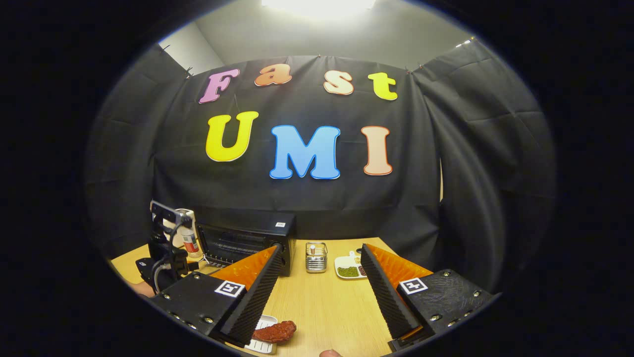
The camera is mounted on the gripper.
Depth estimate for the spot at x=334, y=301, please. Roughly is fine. 30 cm
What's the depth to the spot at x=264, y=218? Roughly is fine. 52 cm
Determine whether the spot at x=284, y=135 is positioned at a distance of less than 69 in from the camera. yes
